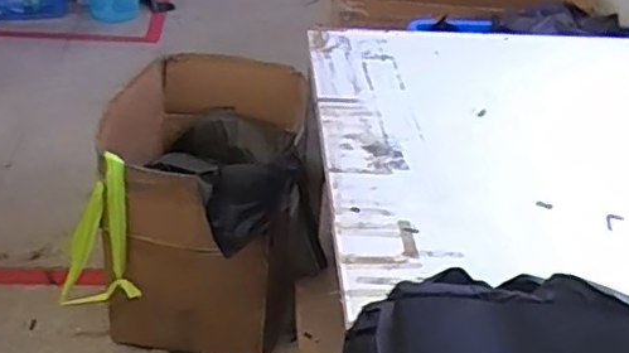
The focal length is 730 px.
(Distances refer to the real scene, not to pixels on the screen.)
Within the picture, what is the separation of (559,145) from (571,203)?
0.389 feet

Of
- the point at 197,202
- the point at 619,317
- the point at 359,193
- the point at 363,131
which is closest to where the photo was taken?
the point at 619,317

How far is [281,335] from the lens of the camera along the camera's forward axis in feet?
5.439

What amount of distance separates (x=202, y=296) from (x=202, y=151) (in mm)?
419

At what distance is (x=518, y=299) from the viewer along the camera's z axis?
68.5 centimetres

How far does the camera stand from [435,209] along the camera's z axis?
2.993ft

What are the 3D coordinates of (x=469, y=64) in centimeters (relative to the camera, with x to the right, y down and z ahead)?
(26.0, -18.7, 123.3)

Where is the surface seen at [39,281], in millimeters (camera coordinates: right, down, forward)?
(-667, 256, 1750)

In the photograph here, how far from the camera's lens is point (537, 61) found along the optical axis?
48.43 inches

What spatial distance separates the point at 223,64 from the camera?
5.523ft

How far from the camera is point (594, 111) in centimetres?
108.1

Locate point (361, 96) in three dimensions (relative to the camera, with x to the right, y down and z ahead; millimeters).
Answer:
(72, -123, 1125)

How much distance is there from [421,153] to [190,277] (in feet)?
2.079

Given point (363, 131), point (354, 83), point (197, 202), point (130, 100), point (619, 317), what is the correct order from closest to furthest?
point (619, 317) < point (363, 131) < point (354, 83) < point (197, 202) < point (130, 100)

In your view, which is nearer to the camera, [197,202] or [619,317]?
[619,317]

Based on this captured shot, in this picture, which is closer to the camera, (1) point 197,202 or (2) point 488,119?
(2) point 488,119

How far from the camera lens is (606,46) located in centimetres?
130.5

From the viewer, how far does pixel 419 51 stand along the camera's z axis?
1.266m

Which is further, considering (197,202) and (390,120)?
(197,202)

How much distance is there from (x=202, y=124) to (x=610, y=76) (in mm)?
956

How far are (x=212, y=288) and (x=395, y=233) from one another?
0.683 metres

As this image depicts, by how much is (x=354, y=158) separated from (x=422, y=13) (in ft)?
2.936

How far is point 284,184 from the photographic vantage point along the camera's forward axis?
1.335 meters
